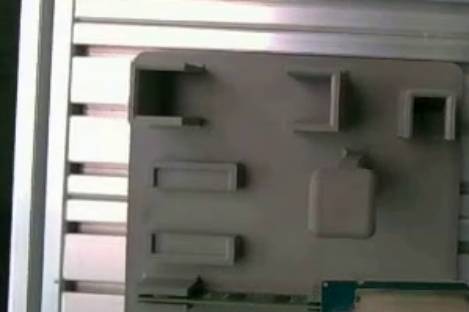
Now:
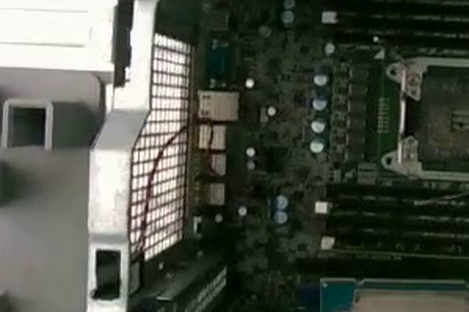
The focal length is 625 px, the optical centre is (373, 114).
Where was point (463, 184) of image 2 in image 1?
out of view
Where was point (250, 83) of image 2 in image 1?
out of view
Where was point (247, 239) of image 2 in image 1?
out of view
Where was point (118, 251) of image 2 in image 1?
out of view
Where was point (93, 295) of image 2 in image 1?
out of view
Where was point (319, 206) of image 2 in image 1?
out of view
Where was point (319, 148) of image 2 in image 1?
out of view
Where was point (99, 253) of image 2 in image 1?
out of view
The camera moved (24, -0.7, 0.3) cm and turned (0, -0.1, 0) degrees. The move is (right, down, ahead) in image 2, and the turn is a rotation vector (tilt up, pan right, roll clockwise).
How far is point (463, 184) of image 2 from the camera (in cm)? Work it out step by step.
Same point in image 1: out of view, so can't triangulate
Depth by eye ≈ 38.8 cm
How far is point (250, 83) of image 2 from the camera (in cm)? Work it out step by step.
Same point in image 1: out of view, so can't triangulate
Depth by eye ≈ 37.8 cm
